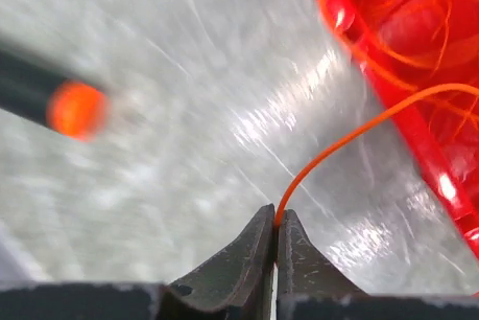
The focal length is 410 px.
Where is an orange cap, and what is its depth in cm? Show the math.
Location: (77, 107)
Endpoints: (50, 100), (103, 118)
Span in the image = √((103 − 50)² + (118 − 100)²) = 56 px
Physical span ≈ 3.3 cm
Depth = focal length × physical span / span in the image = 410 × 3.3 / 56 = 24.2 cm
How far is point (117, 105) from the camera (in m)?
0.257
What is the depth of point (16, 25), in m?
0.255
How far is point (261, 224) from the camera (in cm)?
12.4
